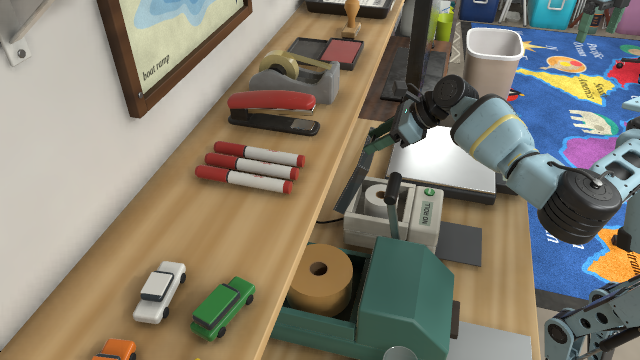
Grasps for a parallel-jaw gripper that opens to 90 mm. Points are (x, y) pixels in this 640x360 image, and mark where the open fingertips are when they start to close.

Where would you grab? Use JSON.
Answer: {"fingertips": [[125, 294], [198, 295]]}

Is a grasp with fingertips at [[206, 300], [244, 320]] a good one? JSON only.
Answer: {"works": true}

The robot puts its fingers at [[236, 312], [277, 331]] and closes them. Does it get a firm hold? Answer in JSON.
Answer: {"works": false, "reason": "finger_hits_object"}

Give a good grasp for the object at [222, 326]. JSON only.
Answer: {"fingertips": [[189, 340], [256, 284]]}

